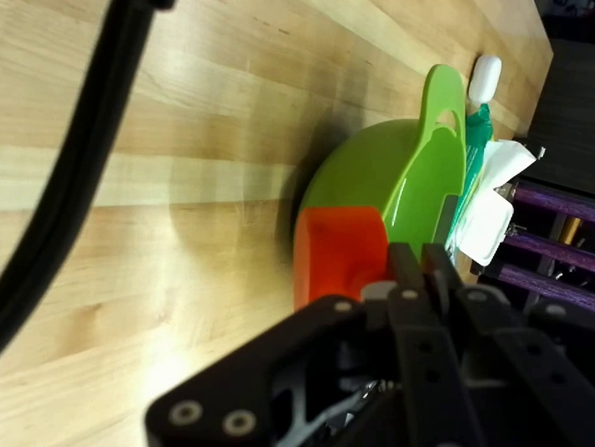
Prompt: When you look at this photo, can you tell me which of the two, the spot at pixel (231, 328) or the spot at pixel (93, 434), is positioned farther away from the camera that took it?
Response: My answer is the spot at pixel (231, 328).

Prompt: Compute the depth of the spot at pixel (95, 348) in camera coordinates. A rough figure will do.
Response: Roughly 26 cm from the viewpoint.

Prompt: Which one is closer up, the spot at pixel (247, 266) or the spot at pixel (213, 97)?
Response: The nearer one is the spot at pixel (213, 97).

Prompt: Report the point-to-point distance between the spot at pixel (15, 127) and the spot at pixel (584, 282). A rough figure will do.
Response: Just about 119 cm.

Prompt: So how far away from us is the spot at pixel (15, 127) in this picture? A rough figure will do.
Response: 19 cm from the camera.

